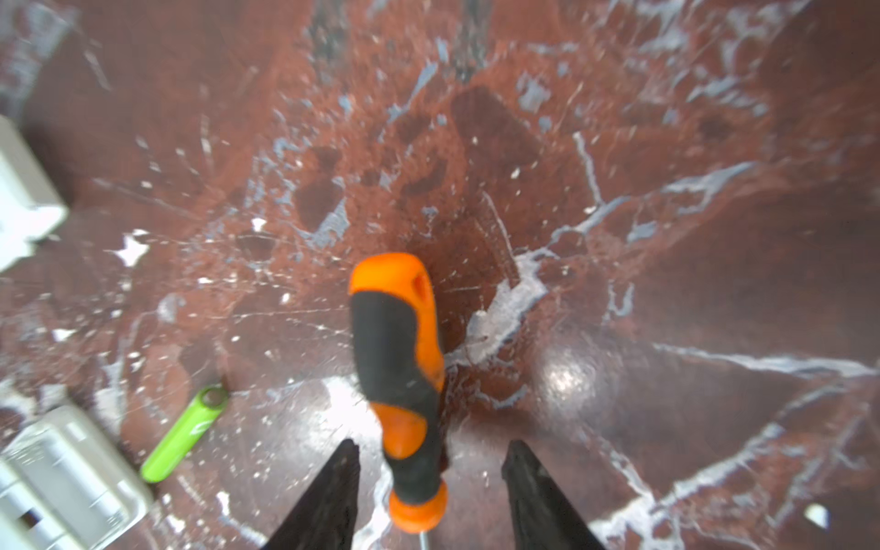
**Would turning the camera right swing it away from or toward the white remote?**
Away from.

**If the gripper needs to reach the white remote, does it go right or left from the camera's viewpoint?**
Left.

